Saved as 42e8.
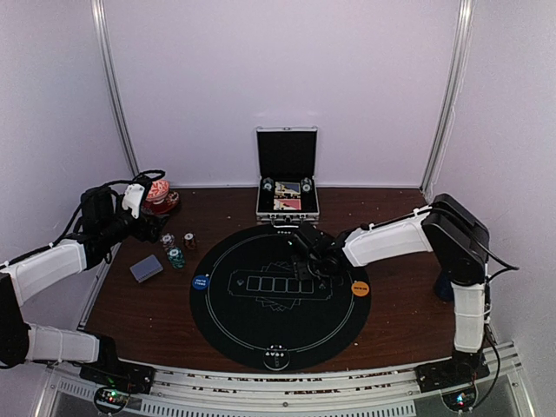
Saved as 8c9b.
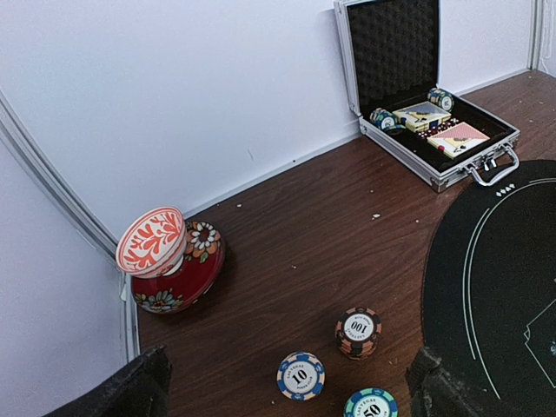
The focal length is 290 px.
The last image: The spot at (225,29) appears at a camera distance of 34.8 centimeters.
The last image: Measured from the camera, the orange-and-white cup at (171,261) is 34.5 centimeters away.
